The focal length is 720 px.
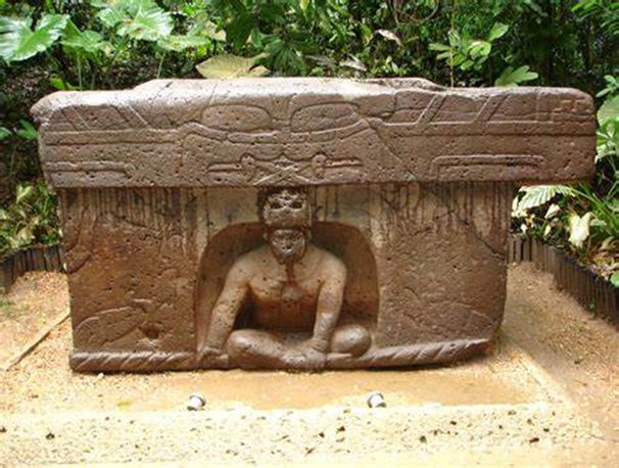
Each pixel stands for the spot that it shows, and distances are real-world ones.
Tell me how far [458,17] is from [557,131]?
3.32m

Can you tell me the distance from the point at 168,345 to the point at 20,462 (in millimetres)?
1044

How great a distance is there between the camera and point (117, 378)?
141 inches

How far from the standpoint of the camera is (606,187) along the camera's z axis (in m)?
6.05

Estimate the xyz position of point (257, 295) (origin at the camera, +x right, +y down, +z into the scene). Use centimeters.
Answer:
(-26, 31, 362)

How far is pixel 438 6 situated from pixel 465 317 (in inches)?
155

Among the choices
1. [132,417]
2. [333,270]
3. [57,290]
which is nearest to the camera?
[132,417]

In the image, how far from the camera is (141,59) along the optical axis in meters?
7.09

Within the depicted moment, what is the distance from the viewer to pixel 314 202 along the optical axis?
3521mm

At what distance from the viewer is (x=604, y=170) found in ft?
19.9

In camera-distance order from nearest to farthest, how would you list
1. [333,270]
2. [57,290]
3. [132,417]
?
[132,417] < [333,270] < [57,290]

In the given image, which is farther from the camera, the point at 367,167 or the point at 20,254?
the point at 20,254

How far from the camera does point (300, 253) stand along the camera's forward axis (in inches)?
138

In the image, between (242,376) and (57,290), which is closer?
(242,376)

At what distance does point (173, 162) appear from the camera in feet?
10.9

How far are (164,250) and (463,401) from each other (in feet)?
5.14

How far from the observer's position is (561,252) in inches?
208

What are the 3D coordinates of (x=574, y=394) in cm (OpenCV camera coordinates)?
(125, 76, 342)

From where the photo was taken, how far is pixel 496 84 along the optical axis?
5957mm

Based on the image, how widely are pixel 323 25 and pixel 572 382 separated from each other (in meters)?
3.58

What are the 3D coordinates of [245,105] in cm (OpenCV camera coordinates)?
(-29, -59, 331)

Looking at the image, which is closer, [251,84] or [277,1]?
[251,84]

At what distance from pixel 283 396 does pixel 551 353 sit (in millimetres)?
1569
